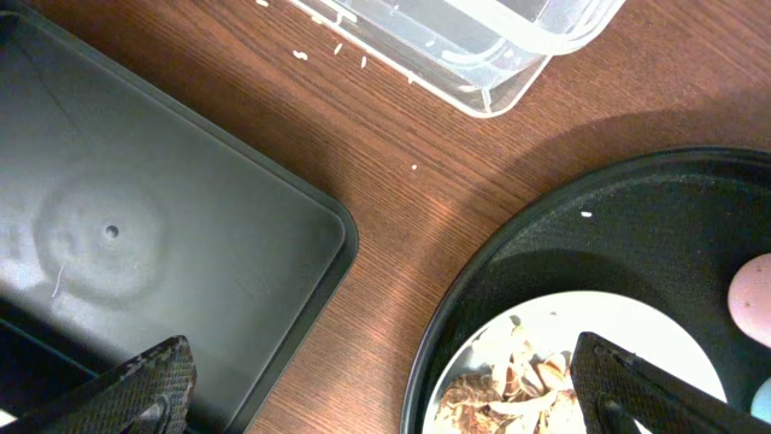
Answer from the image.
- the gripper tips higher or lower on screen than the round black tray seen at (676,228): lower
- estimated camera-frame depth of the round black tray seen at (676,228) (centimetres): 24.8
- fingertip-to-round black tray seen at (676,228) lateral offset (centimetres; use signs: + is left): -18.6
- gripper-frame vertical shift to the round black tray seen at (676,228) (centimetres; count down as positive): 4.3
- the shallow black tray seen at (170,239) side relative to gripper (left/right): left
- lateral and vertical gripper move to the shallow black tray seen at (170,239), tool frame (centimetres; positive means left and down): (13.4, 4.6)
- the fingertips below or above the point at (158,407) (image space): above
